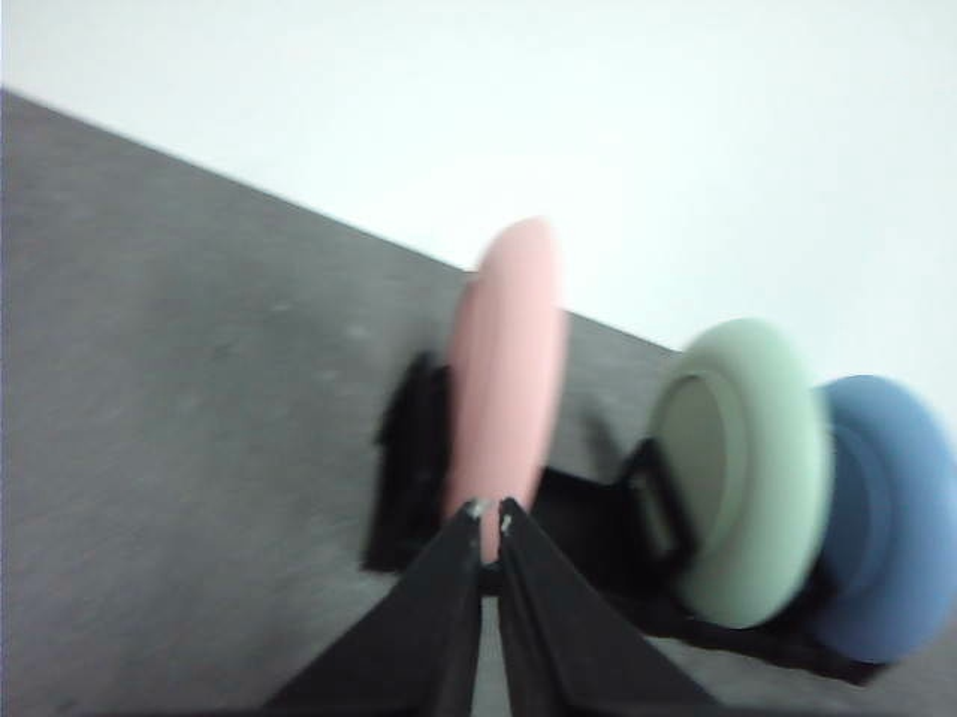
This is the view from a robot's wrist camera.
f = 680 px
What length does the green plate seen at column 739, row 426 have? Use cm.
18.2 cm
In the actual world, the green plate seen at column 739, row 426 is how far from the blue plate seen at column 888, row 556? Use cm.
13.3 cm
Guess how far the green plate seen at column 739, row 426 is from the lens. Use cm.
39.5 cm
